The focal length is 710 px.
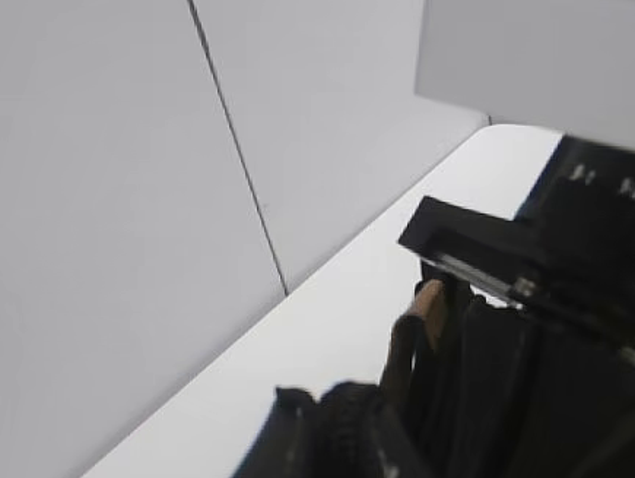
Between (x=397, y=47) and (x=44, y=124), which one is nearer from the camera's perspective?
(x=44, y=124)

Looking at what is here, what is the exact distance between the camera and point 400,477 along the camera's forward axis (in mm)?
89

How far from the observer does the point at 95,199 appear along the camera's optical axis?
57.0 centimetres

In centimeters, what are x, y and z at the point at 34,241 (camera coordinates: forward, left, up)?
(53.7, 21.1, -0.2)

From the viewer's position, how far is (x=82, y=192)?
0.561 meters

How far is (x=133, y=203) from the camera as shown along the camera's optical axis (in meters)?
0.597

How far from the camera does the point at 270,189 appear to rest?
713mm

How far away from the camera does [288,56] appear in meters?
0.705

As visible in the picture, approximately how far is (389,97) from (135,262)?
0.373m

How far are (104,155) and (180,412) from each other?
0.229 metres

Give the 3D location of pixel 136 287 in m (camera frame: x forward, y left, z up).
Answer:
(0.611, 0.154, -0.041)

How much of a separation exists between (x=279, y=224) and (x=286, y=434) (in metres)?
0.632

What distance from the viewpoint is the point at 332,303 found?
0.705 metres

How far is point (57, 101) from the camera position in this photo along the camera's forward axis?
1.756 feet

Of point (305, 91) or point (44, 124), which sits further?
point (305, 91)

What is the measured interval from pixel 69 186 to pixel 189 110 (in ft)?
0.421

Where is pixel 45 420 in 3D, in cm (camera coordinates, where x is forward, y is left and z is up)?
(56.4, 21.3, -14.2)

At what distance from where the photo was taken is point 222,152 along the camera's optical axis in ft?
2.164

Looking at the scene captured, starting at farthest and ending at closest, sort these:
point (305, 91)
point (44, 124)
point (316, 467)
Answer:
point (305, 91) > point (44, 124) > point (316, 467)

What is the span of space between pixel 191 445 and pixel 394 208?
1.238 ft

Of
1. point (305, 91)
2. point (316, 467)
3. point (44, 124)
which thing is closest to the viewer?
point (316, 467)

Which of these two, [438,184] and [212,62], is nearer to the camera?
[212,62]

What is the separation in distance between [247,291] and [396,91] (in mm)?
306
